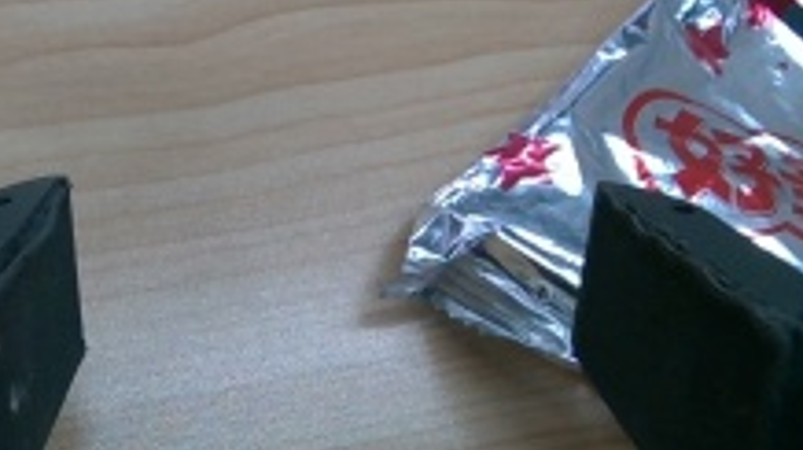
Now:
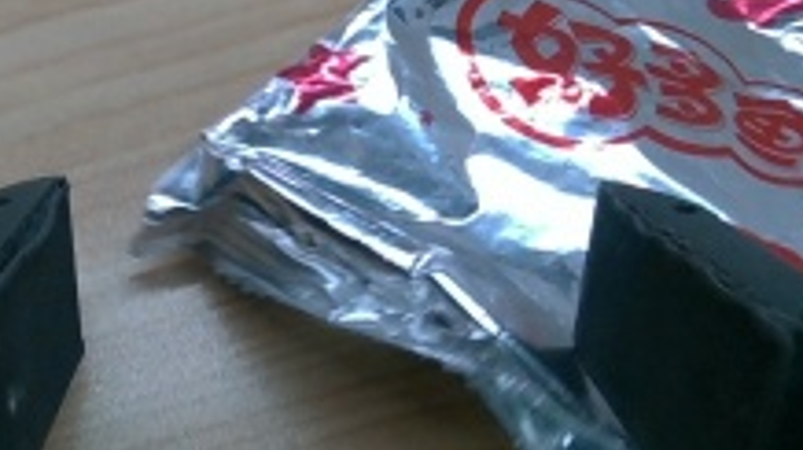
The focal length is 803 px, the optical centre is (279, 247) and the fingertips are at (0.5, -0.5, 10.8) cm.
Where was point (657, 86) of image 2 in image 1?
[790, 189]
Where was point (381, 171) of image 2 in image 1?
[571, 243]
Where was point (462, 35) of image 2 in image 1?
[628, 134]
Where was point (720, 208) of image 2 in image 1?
out of view
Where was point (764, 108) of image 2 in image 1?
out of view
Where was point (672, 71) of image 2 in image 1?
[800, 177]
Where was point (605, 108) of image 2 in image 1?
[751, 204]
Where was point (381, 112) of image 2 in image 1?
[571, 193]
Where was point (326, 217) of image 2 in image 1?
[563, 274]
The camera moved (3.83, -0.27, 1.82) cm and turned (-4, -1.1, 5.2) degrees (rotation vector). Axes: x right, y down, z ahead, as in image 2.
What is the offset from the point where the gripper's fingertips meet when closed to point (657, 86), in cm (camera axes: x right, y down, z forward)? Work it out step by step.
Same point in image 1: (790, 189)
Lens distortion: small
Without the rotation = (790, 189) rotated by (4, 1.1, -5.2) degrees = (807, 83)
Disparity in x = 807 - 657 = 150 px
Pixels from centre = 807 - 279 = 528 px
Depth = (focal length * move right - pixels from centre * move ahead) / disparity = (803 * 3.83 - 528 * 1.82) / 150 = (3075.49 - 960.96) / 150 = 2114.53 / 150 = 14.1 cm
Right of the camera = (x - centre x) * depth / focal length = (657 - 279) * 14.1 / 803 = 6.6 cm
Down from the camera = (y - centre y) * depth / focal length = (86 - 247) * 14.1 / 803 = -2.8 cm
Offset = (right, down, depth) - fingertips = (6.6, -2.8, 14.1) - (0.5, -0.5, 10.8) = (6.1, -2.3, 3.3) cm
Between the fingers? no
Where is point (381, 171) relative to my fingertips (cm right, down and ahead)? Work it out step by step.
Same point in image 1: (571, 243)
Lens distortion: small
Without the rotation = (571, 243) rotated by (4, 1.1, -5.2) degrees = (586, 159)
Disparity in x = 586 - 381 = 205 px
Pixels from centre = 586 - 279 = 307 px
Depth = (focal length * move right - pixels from centre * move ahead) / disparity = (803 * 3.83 - 307 * 1.82) / 205 = (3075.49 - 558.74) / 205 = 2516.75 / 205 = 12.3 cm
Right of the camera = (x - centre x) * depth / focal length = (381 - 279) * 12.3 / 803 = 1.6 cm
Down from the camera = (y - centre y) * depth / focal length = (171 - 247) * 12.3 / 803 = -1.2 cm
Offset = (right, down, depth) - fingertips = (1.6, -1.2, 12.3) - (0.5, -0.5, 10.8) = (1.1, -0.7, 1.5) cm
Between the fingers? no
